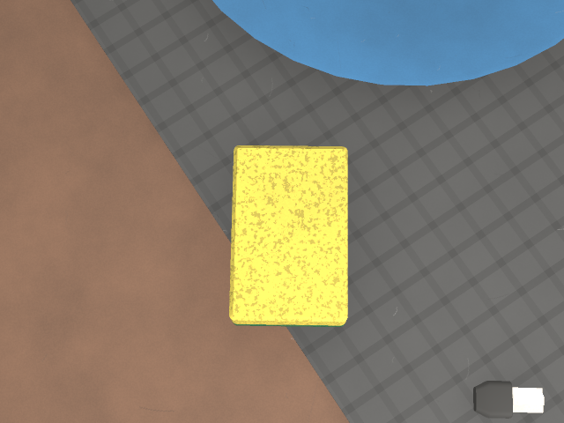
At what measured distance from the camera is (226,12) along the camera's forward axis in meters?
0.491

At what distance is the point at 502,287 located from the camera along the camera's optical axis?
47.7cm

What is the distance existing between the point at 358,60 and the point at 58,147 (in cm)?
16.4

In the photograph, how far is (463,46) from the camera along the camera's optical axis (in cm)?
49.1

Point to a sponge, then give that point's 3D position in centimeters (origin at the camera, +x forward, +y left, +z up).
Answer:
(289,236), at (45.8, -0.4, -1.2)

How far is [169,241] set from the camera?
487 mm

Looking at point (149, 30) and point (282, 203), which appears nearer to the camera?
point (282, 203)

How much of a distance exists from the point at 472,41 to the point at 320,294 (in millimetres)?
156

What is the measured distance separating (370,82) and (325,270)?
101 millimetres

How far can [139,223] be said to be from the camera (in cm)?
48.9

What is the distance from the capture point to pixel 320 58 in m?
0.486

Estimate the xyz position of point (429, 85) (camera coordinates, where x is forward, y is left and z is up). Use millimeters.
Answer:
(481, -75, 64)

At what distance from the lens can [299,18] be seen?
1.630 ft

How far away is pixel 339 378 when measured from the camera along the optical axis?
468mm

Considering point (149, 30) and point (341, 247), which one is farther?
point (149, 30)

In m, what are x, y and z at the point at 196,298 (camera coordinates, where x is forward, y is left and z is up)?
(0.480, 0.043, -0.044)

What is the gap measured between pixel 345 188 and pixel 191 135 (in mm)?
90
